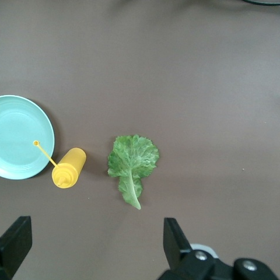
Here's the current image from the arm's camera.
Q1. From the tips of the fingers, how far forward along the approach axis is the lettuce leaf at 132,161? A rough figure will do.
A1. 14 in more.

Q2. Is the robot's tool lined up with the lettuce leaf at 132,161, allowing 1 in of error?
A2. no

